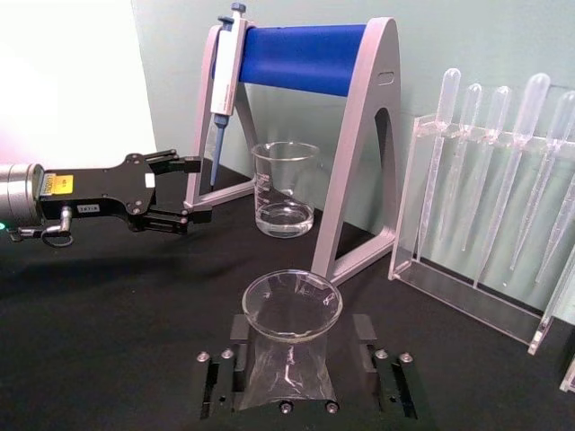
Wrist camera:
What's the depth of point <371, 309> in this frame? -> 368 mm
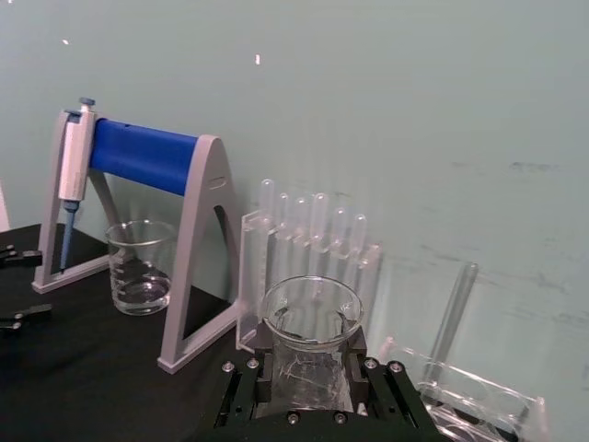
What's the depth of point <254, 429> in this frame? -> 100 mm
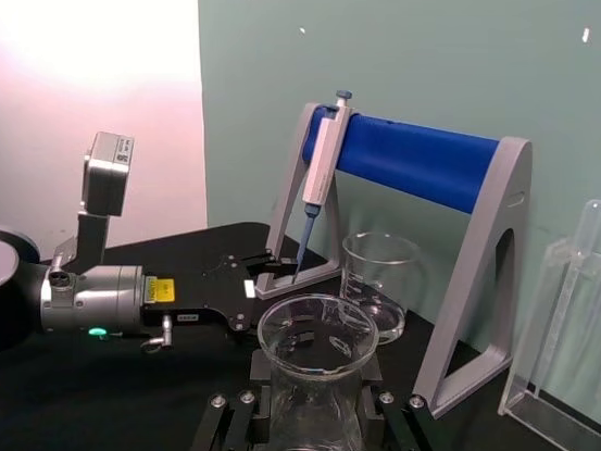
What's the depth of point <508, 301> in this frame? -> 454 mm
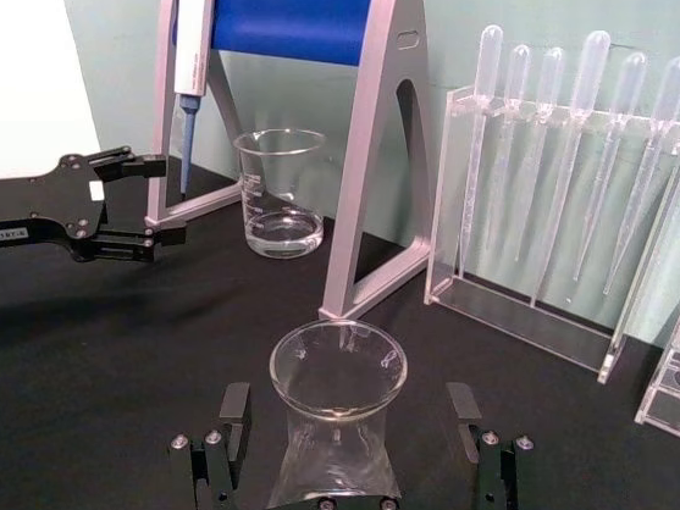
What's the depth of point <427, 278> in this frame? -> 427 mm
